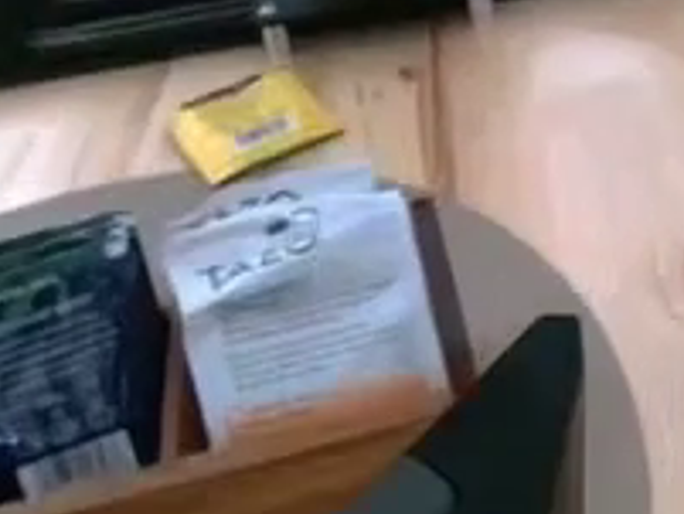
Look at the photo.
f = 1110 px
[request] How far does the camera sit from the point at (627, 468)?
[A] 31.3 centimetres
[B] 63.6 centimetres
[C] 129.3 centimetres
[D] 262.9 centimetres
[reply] [A]
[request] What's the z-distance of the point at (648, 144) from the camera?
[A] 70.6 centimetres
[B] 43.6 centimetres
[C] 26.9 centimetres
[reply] [B]
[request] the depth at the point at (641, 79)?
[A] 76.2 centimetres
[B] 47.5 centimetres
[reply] [B]
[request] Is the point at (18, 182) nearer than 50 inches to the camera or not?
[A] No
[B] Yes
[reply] [B]
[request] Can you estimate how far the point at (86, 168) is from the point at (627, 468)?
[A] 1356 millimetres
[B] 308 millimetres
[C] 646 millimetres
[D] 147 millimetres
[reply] [B]
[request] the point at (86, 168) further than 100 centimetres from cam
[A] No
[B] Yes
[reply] [A]
